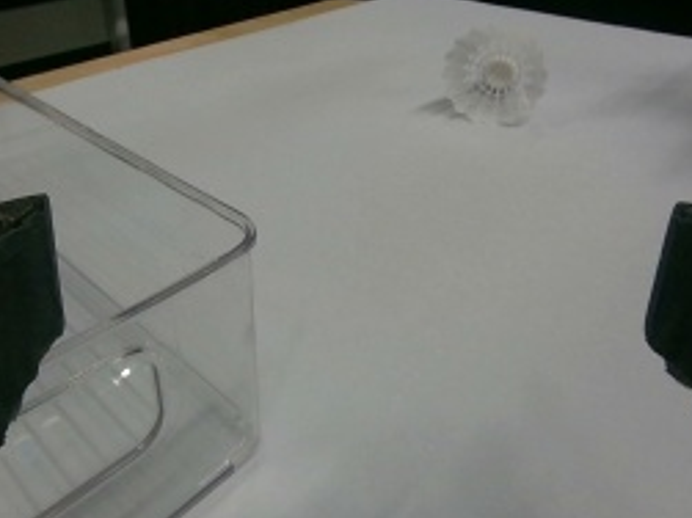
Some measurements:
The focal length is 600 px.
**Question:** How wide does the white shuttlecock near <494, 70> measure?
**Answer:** around 6.4 centimeters

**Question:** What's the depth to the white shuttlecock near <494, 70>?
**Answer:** around 39.3 centimeters

